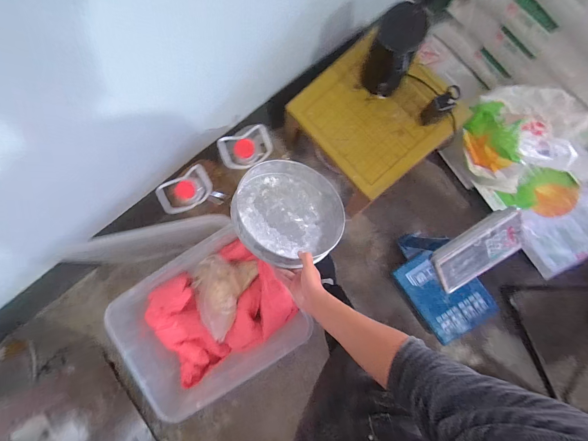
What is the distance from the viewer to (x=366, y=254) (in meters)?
1.394

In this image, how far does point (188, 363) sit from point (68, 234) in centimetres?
77.9

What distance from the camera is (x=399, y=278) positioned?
51.02 inches

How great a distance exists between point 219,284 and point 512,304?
1349 mm

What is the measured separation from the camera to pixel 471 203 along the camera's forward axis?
1284 mm

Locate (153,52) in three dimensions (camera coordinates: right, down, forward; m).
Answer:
(-0.480, -0.573, 0.905)

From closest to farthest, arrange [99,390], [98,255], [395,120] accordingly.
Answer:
1. [395,120]
2. [98,255]
3. [99,390]

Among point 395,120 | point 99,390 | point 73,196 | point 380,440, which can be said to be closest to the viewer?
point 380,440

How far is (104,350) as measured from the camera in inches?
56.82

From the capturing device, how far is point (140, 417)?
1447 millimetres

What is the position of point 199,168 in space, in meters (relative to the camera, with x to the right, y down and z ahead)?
(-0.327, -0.180, 0.930)

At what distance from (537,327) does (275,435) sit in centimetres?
139.2

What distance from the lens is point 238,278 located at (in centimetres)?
113.8

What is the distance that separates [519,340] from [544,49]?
1216mm

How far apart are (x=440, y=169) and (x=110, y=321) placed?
1.592 meters

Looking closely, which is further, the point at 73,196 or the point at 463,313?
the point at 463,313

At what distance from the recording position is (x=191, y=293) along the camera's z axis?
1.175 meters

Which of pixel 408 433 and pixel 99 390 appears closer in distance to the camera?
pixel 408 433

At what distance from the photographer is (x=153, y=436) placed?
144.2cm

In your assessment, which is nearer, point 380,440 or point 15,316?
point 380,440

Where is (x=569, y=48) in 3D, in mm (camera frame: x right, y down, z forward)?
(818, -513, 807)

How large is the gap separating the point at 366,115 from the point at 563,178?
0.959 m

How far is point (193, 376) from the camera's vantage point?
1.161 meters
